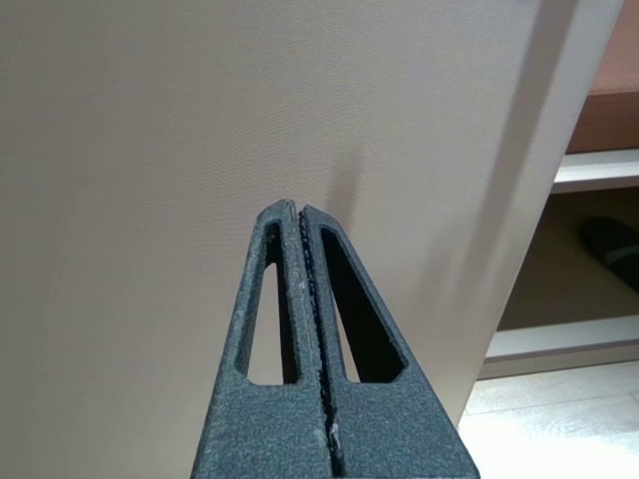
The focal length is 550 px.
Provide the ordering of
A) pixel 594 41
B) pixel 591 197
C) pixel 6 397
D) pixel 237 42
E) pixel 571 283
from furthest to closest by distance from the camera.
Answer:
pixel 591 197 → pixel 571 283 → pixel 6 397 → pixel 594 41 → pixel 237 42

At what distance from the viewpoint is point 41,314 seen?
0.531 metres

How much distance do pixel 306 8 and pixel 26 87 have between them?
0.220 metres

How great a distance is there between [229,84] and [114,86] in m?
0.090

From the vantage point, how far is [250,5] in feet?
1.312

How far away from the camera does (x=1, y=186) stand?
17.07 inches

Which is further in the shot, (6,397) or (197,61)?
(6,397)

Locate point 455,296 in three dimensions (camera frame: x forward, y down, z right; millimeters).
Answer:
(682, 68, 159)

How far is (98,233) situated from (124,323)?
12.5 centimetres

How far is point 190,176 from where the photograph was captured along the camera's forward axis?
0.478 metres

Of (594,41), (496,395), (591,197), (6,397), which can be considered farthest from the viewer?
(591,197)

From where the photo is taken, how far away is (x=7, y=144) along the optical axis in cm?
41.2

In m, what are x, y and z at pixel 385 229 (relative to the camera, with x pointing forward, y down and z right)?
(0.581, -0.010, 0.065)

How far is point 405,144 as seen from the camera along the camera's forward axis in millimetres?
519

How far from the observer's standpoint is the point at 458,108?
50.9 cm

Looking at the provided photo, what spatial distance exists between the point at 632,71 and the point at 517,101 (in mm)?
339

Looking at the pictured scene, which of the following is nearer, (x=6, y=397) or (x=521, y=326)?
(x=6, y=397)

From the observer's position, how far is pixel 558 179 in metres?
0.737

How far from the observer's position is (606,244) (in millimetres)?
1171

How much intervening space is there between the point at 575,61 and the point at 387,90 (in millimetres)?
171

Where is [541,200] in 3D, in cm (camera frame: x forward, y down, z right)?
(61.3, -4.1, 23.0)

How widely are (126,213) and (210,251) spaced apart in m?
0.094

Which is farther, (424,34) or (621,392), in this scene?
(621,392)
